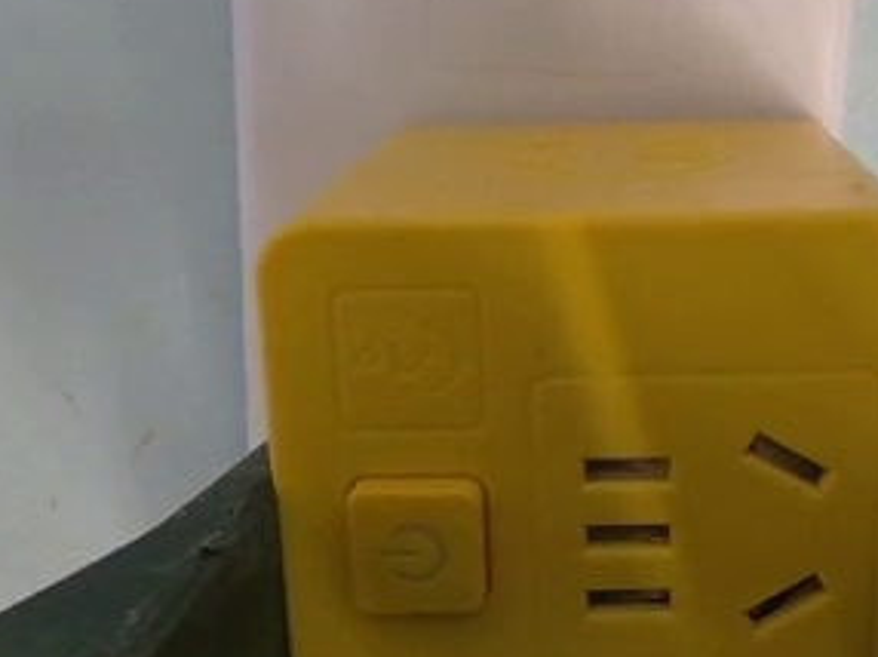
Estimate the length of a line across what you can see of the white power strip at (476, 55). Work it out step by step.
Physical span ≈ 7.5 cm
Edge pixels: (238, 63), (845, 43)
Span in the image = √((845 − 238)² + (63 − 43)²) = 607 px
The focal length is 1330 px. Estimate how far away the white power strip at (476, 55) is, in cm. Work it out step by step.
Distance = focal length × physical span / span in the image = 1330 × 7.5 / 607 = 16.4 cm
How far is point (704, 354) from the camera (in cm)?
11.0
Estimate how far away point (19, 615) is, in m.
0.10
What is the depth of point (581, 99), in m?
0.16
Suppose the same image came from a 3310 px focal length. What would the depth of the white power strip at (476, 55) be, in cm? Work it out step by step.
Distance = focal length × physical span / span in the image = 3310 × 7.5 / 607 = 40.9 cm
